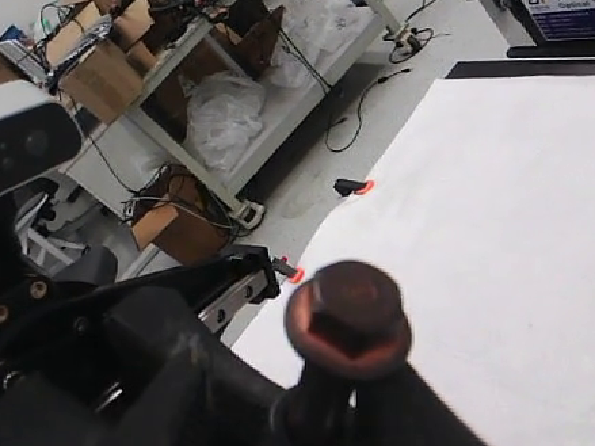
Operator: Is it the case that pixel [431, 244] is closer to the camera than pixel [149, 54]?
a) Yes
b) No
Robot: a)
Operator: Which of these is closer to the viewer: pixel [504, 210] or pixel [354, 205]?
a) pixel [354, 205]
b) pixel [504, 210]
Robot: b)
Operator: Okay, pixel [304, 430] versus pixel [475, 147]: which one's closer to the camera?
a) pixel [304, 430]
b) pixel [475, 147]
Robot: a)
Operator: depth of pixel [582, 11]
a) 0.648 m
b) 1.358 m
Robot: a)
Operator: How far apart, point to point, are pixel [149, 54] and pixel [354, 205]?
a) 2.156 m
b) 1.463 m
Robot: b)
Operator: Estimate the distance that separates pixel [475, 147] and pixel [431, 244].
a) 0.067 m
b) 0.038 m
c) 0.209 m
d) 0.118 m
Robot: d)
